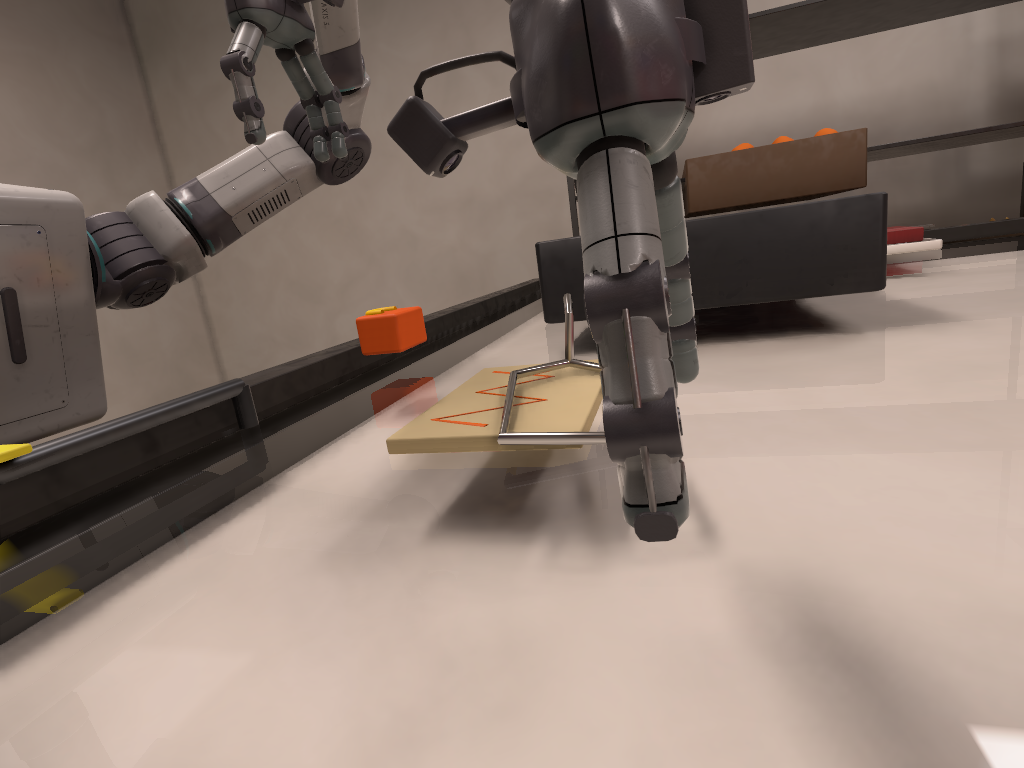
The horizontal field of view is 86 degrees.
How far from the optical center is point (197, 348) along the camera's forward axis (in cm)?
396.2

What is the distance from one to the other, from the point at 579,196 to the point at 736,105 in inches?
125.61

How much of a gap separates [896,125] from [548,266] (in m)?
2.708

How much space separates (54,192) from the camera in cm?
60.3

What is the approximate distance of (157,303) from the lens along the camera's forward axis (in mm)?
3680

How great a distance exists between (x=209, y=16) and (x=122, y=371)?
90.25 inches

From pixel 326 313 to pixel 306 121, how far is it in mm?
3128

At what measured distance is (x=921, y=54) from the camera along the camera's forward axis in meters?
2.561

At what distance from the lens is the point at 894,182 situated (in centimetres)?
271.6

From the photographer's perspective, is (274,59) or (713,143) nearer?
(713,143)

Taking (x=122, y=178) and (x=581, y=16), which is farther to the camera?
(x=122, y=178)

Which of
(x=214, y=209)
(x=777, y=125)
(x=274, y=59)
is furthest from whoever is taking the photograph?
(x=274, y=59)

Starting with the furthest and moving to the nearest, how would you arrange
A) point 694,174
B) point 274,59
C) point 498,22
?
point 274,59, point 498,22, point 694,174

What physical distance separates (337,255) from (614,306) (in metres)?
3.783

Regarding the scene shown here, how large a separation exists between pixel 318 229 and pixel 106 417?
1717 millimetres

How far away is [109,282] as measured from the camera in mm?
682

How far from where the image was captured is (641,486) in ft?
0.465

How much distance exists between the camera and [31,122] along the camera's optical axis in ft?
9.904

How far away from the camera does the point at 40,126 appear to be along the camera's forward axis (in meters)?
3.061

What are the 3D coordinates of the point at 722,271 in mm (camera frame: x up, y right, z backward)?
(175, 327, -854)

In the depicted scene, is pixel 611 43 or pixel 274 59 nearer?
pixel 611 43

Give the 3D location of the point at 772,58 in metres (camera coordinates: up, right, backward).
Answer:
(1.612, 1.290, -2.720)

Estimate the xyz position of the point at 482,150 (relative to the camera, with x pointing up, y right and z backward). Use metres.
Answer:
(1.365, -0.172, -3.212)
